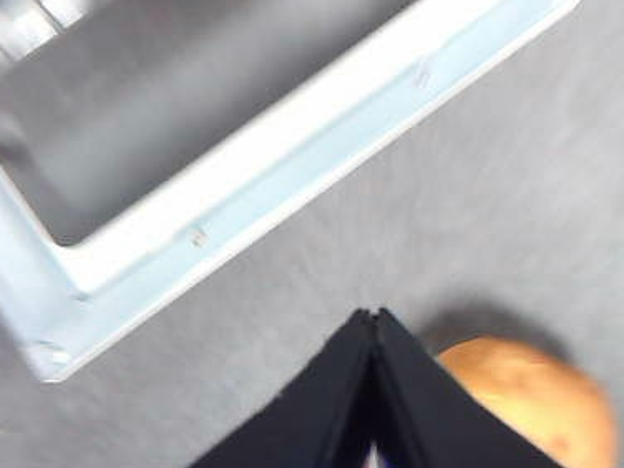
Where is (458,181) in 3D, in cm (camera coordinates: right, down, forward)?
(7.4, -2.6, 37.3)

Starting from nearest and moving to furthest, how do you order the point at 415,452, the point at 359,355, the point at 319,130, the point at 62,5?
the point at 415,452
the point at 359,355
the point at 319,130
the point at 62,5

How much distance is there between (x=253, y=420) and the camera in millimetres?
94

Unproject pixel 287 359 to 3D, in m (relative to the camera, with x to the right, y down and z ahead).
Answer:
(-0.011, 0.061, 0.376)

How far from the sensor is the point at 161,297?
0.326 m

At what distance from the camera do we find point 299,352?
376mm

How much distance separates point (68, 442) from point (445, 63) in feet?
0.824

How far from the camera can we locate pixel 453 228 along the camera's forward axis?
1.224ft

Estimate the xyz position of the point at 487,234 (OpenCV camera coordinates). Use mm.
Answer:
(88, 1, 373)

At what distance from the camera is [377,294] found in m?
0.375

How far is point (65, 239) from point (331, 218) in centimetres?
12.9

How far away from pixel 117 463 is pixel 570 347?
0.227 metres

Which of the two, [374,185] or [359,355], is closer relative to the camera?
[359,355]

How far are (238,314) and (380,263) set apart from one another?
2.93 inches

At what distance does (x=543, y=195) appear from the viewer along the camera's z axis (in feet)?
1.219

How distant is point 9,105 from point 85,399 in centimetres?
14.7

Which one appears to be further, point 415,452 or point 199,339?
point 199,339

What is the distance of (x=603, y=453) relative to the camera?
32.9cm

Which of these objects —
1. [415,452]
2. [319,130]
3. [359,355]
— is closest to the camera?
[415,452]

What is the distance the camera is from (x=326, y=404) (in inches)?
3.81

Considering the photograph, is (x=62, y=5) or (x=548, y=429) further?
(x=62, y=5)

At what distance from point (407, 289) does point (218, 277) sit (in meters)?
0.093

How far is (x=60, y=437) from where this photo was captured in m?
0.379
